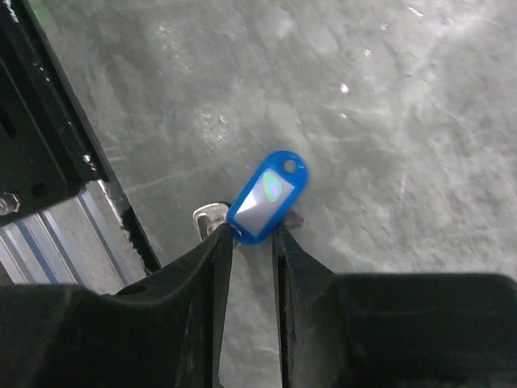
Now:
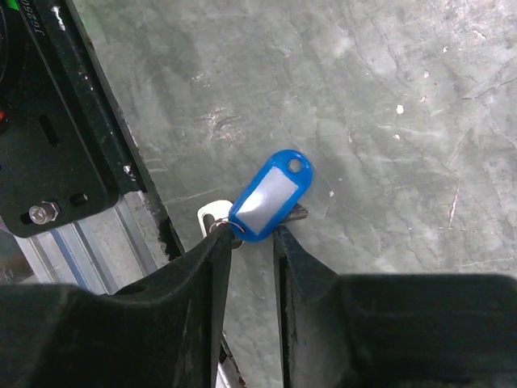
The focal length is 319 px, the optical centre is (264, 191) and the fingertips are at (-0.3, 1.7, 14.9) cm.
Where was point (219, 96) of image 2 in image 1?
[170, 83]
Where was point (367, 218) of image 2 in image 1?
[320, 199]
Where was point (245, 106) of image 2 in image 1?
[196, 91]
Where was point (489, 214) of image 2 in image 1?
[438, 190]
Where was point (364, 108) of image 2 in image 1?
[310, 89]
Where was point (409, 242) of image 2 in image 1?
[363, 220]
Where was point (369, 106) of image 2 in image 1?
[314, 86]
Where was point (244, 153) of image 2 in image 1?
[198, 138]
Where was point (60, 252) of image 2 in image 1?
[26, 244]
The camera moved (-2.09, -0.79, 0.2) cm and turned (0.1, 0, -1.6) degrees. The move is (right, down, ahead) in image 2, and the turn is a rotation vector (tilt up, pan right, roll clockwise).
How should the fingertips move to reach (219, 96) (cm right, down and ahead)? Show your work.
In image 1: (170, 83)
Lens distortion: small
Corrected for the turn = (170, 83) rotated by (-0.1, 0, 1.6) degrees = (173, 81)
Disparity in x = 173 - 219 = -46 px
Pixels from centre = 173 - 264 = -91 px
Depth = (focal length * move right - pixels from centre * move ahead) / disparity = (319 * (-2.09) - (-91) * 0.2) / (-46) = (-666.71 - (-18.2)) / (-46) = -648.51 / (-46) = 14.1 cm
Right of the camera = (x - centre x) * depth / focal length = (219 - 264) * 14.1 / 319 = -2.0 cm
Down from the camera = (y - centre y) * depth / focal length = (96 - 191) * 14.1 / 319 = -4.2 cm
From the fingertips = (right, down, depth) - fingertips = (-2.0, -4.2, 14.1) - (-0.3, 1.7, 14.9) = (-1.7, -5.9, -0.8) cm
If I closed now, would that point be between the fingertips? no
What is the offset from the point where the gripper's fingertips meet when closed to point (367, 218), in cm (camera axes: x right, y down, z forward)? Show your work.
In image 1: (320, 199)
Lens distortion: small
Corrected for the turn = (320, 199) rotated by (-0.1, 0, 1.6) degrees = (320, 201)
Disparity in x = 320 - 367 = -47 px
Pixels from centre = 320 - 264 = 56 px
Depth = (focal length * move right - pixels from centre * move ahead) / disparity = (319 * (-2.09) - 56 * 0.2) / (-47) = (-666.71 - 11.2) / (-47) = -677.91 / (-47) = 14.4 cm
Right of the camera = (x - centre x) * depth / focal length = (367 - 264) * 14.4 / 319 = 4.6 cm
Down from the camera = (y - centre y) * depth / focal length = (218 - 191) * 14.4 / 319 = 1.2 cm
From the fingertips = (right, down, depth) - fingertips = (4.6, 1.2, 14.4) - (-0.3, 1.7, 14.9) = (4.9, -0.5, -0.5) cm
If I closed now, would that point be between the fingertips? maybe
